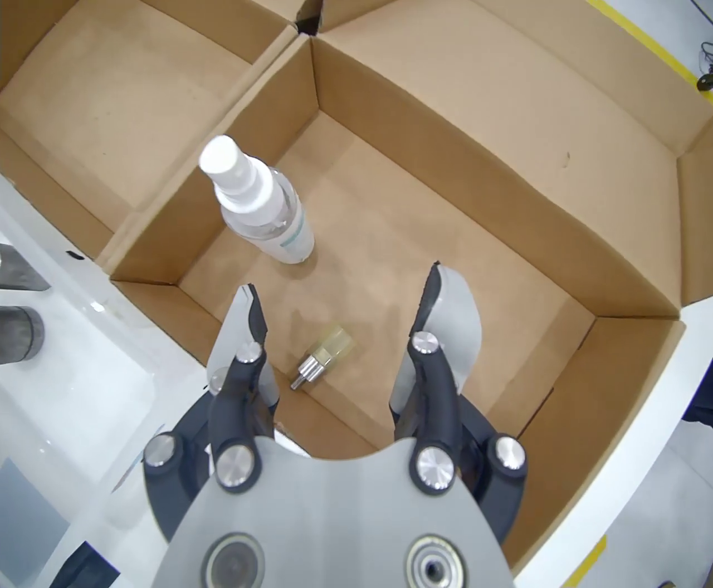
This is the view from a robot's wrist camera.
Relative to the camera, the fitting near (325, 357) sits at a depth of 20.6 cm.
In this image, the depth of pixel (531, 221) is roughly 18.4 cm.
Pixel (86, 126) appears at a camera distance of 24.0 cm.
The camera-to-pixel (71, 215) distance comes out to 20.4 cm.
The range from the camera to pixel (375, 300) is 22.2 cm.
